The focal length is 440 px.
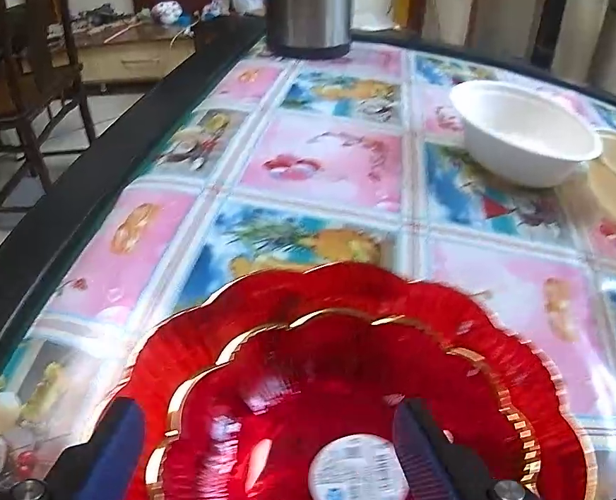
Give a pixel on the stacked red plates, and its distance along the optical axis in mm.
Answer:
(345, 489), 173 mm

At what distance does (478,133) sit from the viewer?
331 mm

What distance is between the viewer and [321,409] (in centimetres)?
20.3

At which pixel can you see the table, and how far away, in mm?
[332, 163], 362 mm

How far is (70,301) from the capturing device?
240 mm

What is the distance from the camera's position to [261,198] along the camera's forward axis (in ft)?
1.052

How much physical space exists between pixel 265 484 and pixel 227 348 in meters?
0.065

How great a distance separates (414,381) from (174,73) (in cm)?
48.0

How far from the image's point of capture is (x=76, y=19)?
2226mm

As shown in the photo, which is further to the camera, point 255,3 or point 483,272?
point 255,3

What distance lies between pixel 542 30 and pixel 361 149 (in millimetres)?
1989

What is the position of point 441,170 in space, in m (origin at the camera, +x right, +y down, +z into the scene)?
(0.118, -0.071, 0.367)

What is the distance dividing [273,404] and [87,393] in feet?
0.323

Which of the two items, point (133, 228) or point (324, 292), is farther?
point (133, 228)

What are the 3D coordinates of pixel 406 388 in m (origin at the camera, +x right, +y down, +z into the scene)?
(0.050, 0.068, 0.207)

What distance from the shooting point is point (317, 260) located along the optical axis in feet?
0.915

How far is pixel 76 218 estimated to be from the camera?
0.962 ft

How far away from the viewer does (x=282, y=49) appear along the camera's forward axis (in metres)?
0.562

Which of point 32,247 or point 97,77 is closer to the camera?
point 32,247
